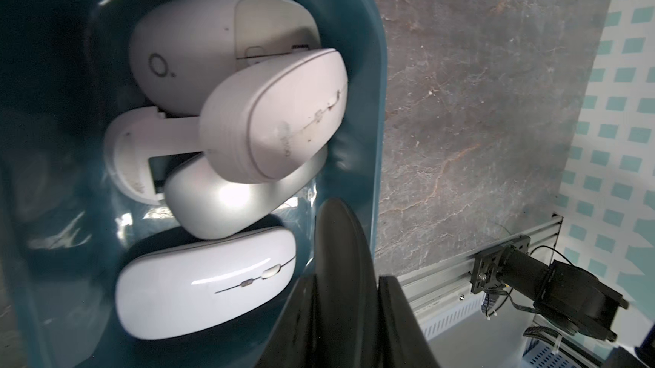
[INFO] estimated width of the white mouse located at (191,287): 0.06 meters
[INFO] the white mouse located at (191,287) depth value: 0.16 meters
